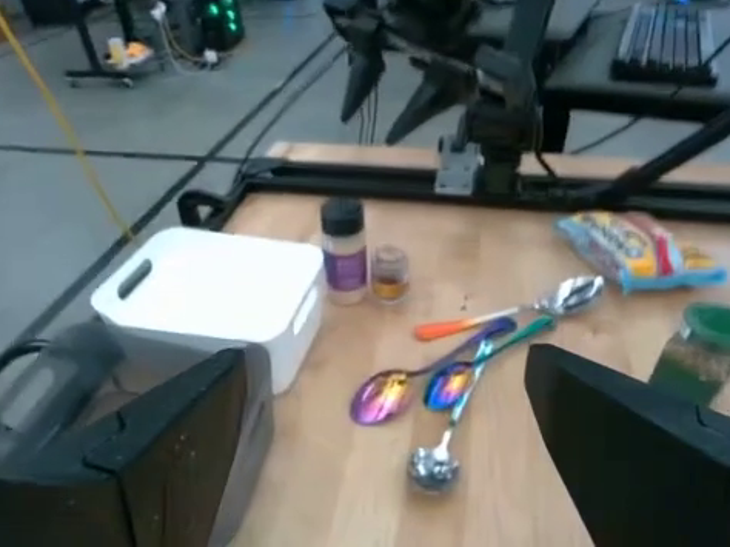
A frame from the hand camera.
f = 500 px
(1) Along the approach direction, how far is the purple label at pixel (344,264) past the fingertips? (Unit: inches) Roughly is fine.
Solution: 15 in
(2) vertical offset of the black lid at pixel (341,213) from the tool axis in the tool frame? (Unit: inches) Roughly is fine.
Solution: Down: 2 in
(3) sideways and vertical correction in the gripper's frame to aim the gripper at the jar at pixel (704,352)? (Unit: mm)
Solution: Right: 246 mm, down: 113 mm
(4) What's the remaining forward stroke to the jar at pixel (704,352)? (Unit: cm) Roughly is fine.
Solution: 21 cm
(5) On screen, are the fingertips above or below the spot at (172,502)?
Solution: Above
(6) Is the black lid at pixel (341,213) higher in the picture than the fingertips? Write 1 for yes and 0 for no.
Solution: 1
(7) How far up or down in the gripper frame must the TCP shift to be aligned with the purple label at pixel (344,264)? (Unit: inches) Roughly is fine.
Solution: Down: 4 in
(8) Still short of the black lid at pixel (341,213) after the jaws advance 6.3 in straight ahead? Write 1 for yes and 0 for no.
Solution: 1
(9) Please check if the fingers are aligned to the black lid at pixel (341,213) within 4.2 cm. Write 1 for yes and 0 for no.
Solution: 0
